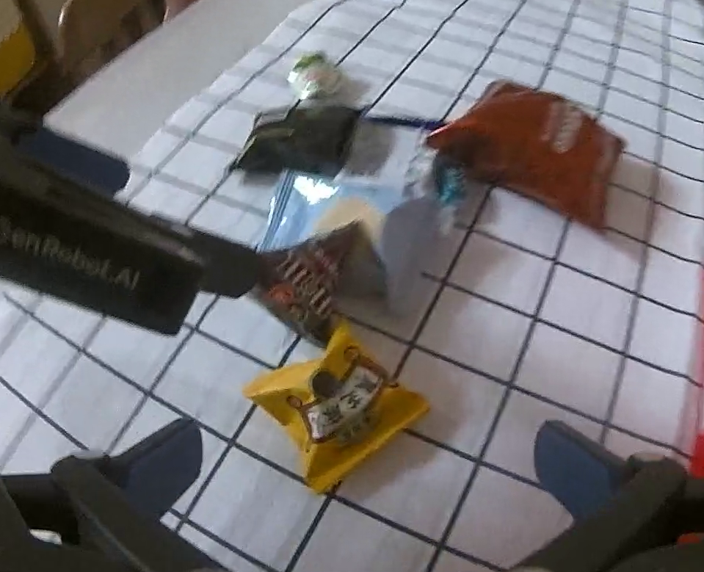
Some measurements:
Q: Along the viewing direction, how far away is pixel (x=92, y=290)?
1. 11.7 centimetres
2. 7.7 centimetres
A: 1
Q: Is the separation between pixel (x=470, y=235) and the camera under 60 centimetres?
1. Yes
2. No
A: 1
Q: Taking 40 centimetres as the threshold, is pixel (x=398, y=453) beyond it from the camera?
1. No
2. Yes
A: 1
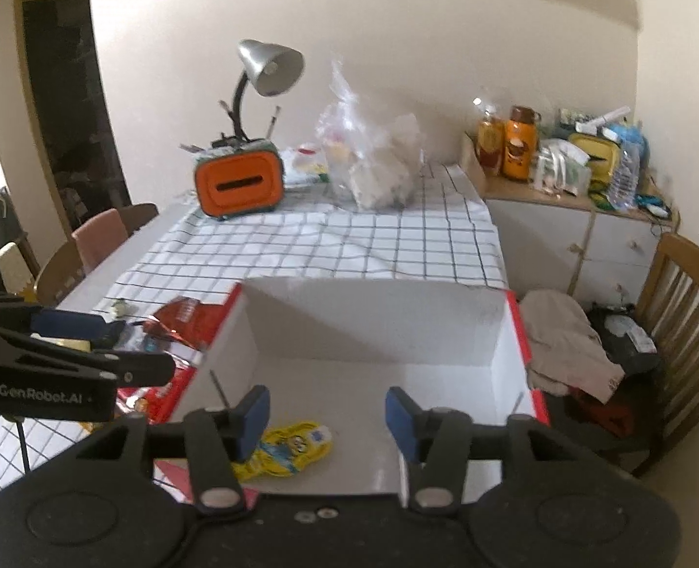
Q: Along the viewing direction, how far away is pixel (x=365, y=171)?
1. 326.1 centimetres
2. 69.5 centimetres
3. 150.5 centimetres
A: 2
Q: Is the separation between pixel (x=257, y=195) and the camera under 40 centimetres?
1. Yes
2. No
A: 2
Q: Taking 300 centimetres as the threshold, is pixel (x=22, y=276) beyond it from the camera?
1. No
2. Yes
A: 1
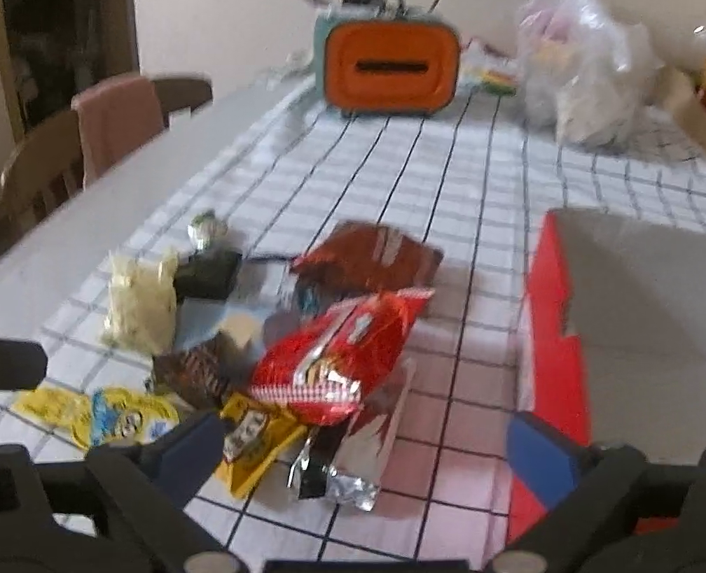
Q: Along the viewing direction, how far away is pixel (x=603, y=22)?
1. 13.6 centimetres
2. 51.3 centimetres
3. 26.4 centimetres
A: 2
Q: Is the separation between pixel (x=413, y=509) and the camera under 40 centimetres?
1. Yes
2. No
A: 1
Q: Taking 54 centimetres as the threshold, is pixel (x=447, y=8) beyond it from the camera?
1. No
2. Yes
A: 2
